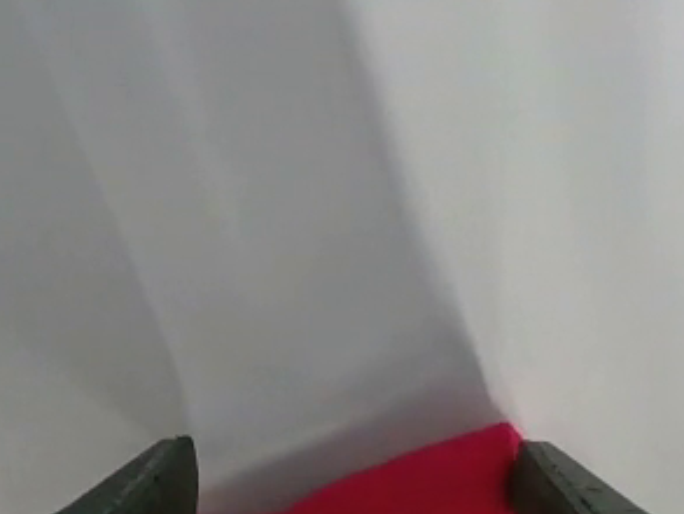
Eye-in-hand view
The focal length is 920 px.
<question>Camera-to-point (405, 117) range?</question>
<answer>5.7 inches</answer>
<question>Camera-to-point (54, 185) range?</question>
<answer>5.4 inches</answer>
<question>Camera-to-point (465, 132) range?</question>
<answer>5.8 inches</answer>
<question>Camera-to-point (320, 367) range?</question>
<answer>6.1 inches</answer>
